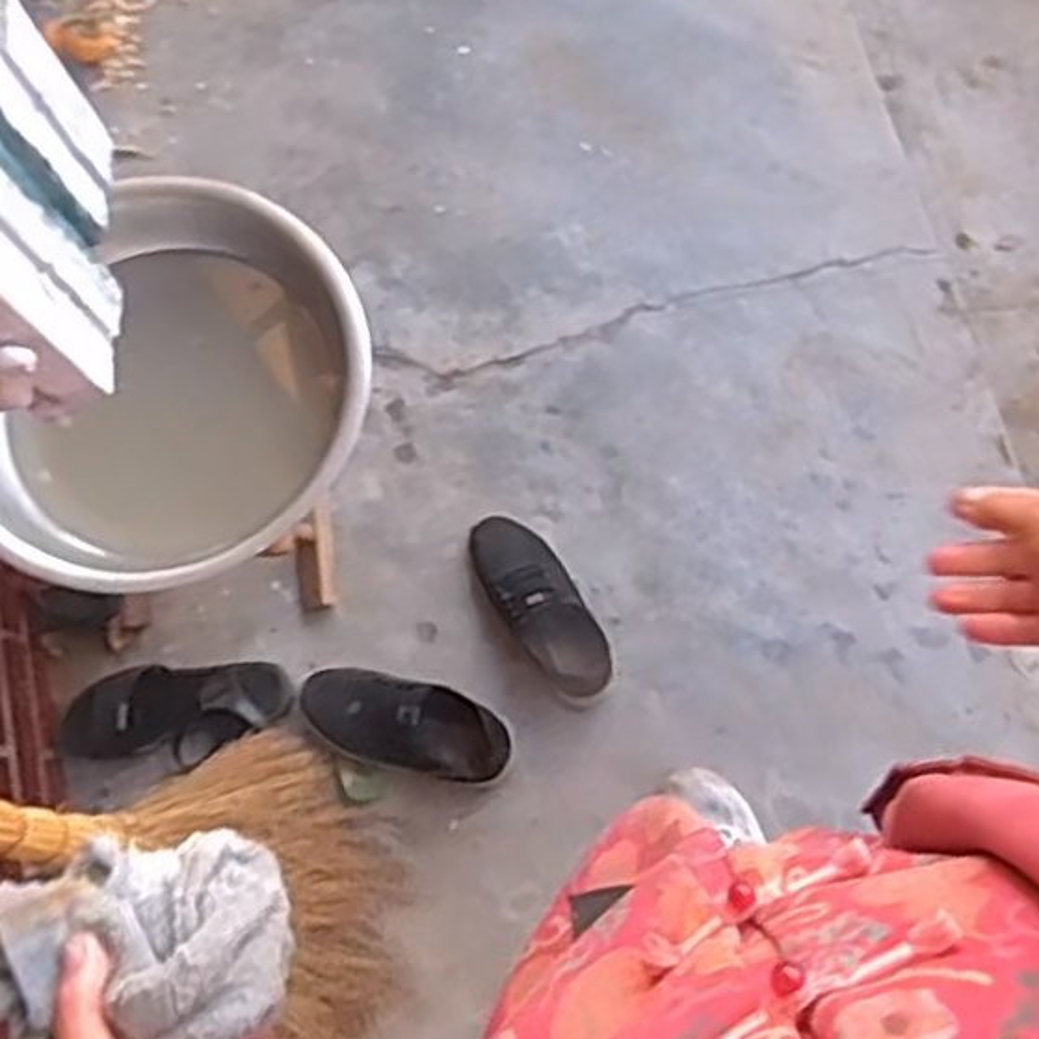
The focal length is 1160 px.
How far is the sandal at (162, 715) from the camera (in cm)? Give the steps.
Edge pixels: (61, 720), (290, 712)
Physical size ≈ 25.7 cm
Size in the image = √((290 − 61)² + (720 − 712)²) = 229 px
Depth = focal length × physical size ÷ size in the image = 1160 × 25.7 ÷ 229 = 130.2 cm
